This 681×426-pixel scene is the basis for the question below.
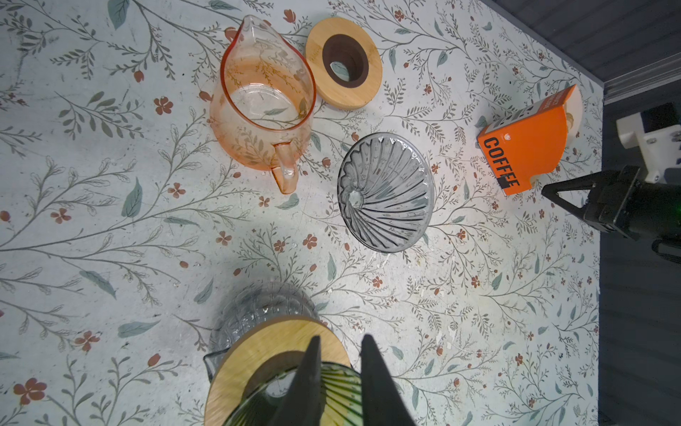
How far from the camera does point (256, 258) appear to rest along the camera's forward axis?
26.4cm

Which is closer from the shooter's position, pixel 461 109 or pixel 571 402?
pixel 461 109

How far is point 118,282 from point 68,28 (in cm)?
21.7

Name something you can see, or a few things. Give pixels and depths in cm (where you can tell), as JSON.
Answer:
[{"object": "round wooden ring", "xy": [342, 98]}, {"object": "wooden collar", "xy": [250, 346], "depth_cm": 15.9}]

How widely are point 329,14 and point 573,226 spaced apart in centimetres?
59.0

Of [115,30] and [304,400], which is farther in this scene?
[115,30]

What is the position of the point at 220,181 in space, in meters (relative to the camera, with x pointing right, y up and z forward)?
(-0.128, 0.031, 0.254)

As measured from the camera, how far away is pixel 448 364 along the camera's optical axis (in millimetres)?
355

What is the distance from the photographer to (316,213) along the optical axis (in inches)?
11.47

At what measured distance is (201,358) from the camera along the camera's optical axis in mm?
239

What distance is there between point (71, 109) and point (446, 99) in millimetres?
448

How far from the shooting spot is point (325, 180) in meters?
0.298

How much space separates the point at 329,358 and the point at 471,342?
30.1cm

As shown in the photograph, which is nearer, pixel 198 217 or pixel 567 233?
pixel 198 217

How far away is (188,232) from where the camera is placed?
24.0cm

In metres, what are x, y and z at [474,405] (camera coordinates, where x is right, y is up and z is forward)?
(0.206, -0.278, 0.369)

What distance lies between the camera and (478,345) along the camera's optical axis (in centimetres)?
37.9

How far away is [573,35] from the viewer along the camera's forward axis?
1.656 feet
